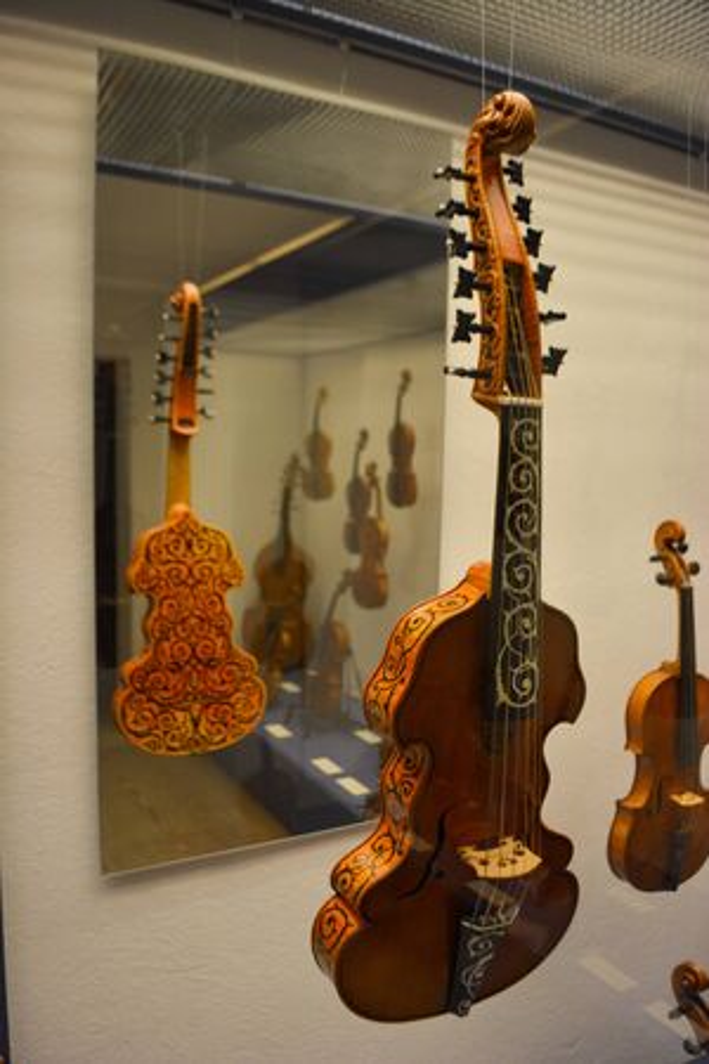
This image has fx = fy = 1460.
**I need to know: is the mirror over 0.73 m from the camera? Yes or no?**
Yes.

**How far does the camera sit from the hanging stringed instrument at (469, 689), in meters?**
Roughly 1.17 m.

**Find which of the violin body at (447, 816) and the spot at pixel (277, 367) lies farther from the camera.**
The spot at pixel (277, 367).

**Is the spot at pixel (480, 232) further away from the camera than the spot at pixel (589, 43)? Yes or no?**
No.

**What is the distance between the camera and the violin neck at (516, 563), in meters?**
Roughly 1.18 m.

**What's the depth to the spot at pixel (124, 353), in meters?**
Roughly 1.43 m.

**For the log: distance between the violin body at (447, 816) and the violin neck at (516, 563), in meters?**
Roughly 0.21 m.

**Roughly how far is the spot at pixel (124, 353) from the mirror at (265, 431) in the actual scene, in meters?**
Roughly 0.20 m.

